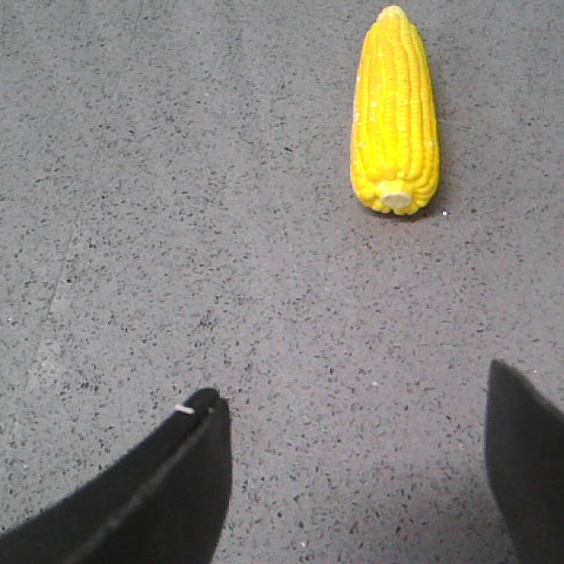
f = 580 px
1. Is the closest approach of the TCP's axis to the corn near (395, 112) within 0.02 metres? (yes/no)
no
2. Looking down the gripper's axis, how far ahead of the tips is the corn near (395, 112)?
I'd say 0.248 metres.
